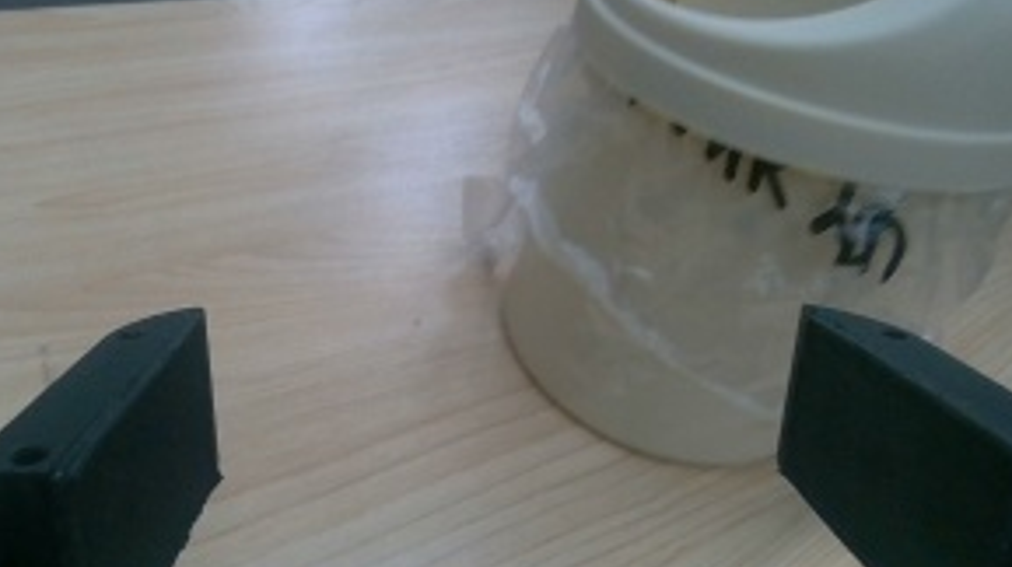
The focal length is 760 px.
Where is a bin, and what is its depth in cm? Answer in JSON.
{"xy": [800, 187], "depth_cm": 18.0}
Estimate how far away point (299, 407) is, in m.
0.258
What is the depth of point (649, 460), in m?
0.264
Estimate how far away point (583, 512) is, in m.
0.245
